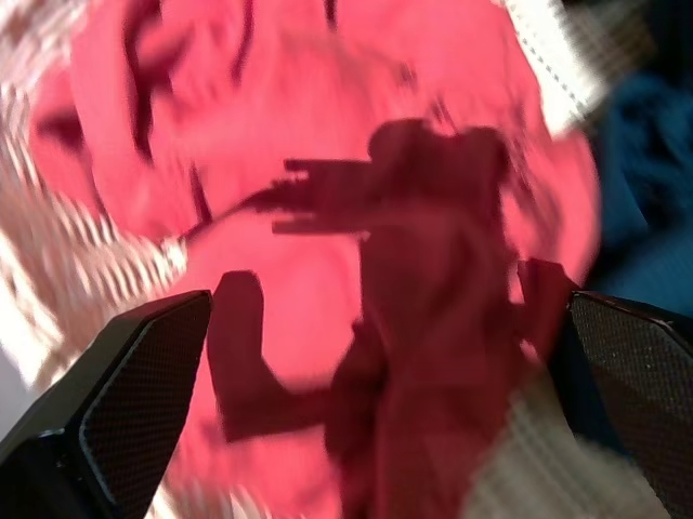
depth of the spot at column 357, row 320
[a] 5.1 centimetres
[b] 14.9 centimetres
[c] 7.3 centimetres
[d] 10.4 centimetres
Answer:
b
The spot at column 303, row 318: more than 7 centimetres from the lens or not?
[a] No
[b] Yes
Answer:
b
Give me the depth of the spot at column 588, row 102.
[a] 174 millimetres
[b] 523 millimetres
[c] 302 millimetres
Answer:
a
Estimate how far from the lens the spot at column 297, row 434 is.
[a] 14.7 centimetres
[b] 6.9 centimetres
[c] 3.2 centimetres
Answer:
a
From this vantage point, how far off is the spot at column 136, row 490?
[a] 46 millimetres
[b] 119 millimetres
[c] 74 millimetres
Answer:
c
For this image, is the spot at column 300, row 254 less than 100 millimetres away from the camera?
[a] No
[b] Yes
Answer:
a
